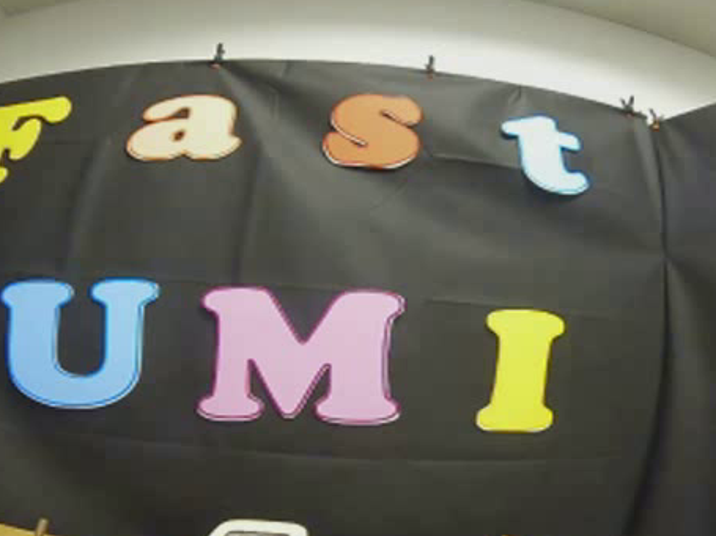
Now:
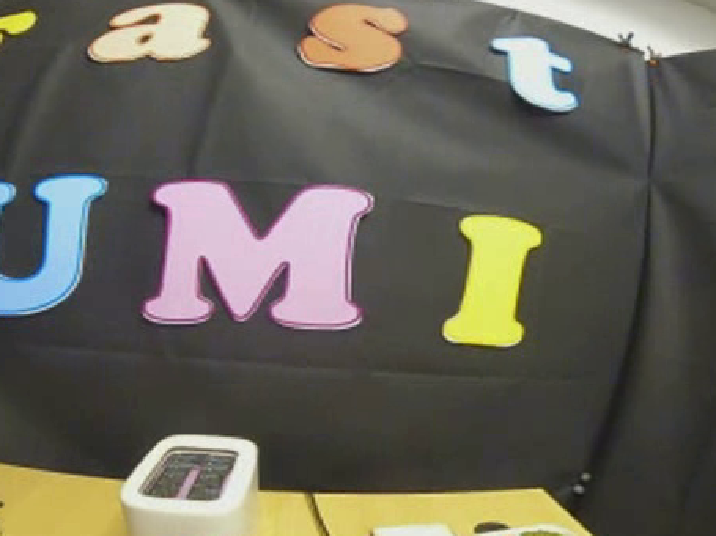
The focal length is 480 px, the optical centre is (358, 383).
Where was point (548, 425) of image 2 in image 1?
[582, 499]
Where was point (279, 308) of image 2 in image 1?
[323, 406]
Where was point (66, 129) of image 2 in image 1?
[115, 231]
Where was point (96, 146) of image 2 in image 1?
[145, 250]
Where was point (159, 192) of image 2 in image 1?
[208, 298]
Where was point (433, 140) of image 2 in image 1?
[456, 238]
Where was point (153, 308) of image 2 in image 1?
[207, 407]
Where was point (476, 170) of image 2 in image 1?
[497, 263]
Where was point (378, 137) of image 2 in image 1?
[404, 236]
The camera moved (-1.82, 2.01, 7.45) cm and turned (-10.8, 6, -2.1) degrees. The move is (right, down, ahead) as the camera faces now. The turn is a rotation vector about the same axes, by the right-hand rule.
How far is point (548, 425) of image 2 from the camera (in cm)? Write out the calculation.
Same point in image 1: (582, 499)
Lens distortion: too large to triangulate
Depth ≈ 90.3 cm
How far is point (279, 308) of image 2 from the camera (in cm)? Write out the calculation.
Same point in image 1: (323, 406)
Lens distortion: too large to triangulate
Depth ≈ 77.7 cm
